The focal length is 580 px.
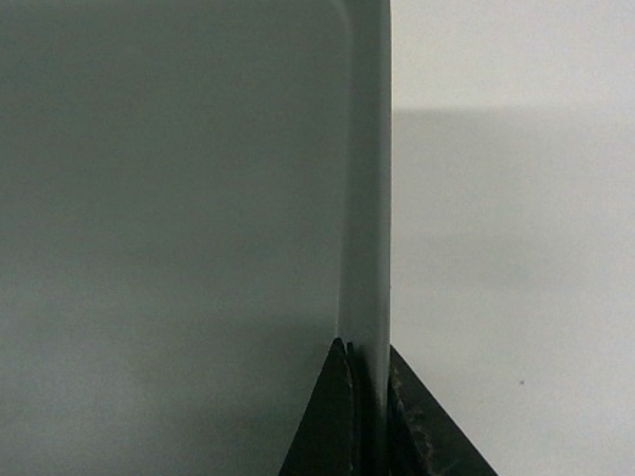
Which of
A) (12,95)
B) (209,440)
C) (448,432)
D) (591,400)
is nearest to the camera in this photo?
(448,432)

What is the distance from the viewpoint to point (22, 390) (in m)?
0.11

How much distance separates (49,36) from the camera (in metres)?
0.14

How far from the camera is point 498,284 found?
206 millimetres

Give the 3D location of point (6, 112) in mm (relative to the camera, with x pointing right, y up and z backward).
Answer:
(-73, 30, -133)

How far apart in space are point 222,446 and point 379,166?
0.06 m

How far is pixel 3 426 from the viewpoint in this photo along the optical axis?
4.21 inches

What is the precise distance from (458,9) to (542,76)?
0.05 metres

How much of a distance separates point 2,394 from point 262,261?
0.06m

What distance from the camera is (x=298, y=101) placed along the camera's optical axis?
0.12 meters

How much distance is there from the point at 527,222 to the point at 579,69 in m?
0.07

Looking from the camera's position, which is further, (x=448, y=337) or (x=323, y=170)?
(x=448, y=337)

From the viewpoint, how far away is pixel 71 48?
138mm

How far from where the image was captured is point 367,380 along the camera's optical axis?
90 millimetres

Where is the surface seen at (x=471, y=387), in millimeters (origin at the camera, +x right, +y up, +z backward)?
(51, -50, -193)

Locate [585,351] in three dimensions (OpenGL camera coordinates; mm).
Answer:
(89, -38, -194)

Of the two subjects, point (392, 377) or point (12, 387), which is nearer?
point (392, 377)

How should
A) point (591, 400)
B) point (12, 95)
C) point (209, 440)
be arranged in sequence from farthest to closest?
1. point (591, 400)
2. point (12, 95)
3. point (209, 440)

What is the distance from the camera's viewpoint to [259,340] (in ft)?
0.35

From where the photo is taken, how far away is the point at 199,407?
0.10 meters

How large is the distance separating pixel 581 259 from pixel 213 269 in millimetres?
148

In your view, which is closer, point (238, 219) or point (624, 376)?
point (238, 219)

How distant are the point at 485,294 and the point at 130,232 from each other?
133 mm
